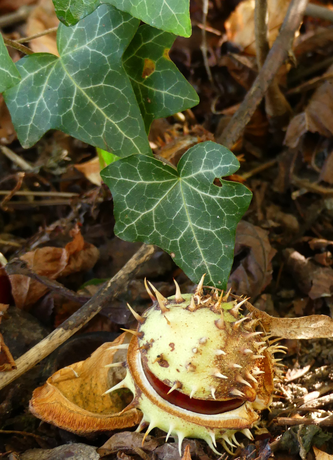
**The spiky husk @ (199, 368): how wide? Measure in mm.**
52 mm

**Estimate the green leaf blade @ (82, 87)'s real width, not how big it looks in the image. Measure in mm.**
53 mm

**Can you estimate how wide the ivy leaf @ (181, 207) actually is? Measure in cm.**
4.7 cm

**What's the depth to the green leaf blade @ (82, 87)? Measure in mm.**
183 mm

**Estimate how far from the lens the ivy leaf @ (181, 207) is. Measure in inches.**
7.2 in

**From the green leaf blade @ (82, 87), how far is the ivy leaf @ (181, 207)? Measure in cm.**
5.1 cm

